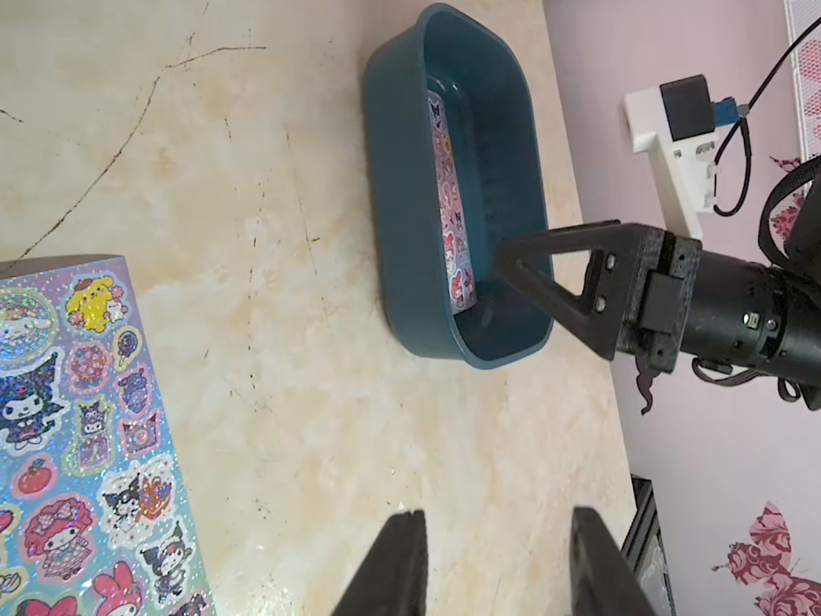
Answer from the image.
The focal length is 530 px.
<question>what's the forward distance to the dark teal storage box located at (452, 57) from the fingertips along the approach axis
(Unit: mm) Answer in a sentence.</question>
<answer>The forward distance from the fingertips along the gripper's pointing direction to the dark teal storage box located at (452, 57) is 395 mm.</answer>
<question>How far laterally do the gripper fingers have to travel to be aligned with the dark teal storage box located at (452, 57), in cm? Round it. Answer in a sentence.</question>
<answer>The horizontal offset in the image from the tool tip to the dark teal storage box located at (452, 57) is 3 cm left.</answer>
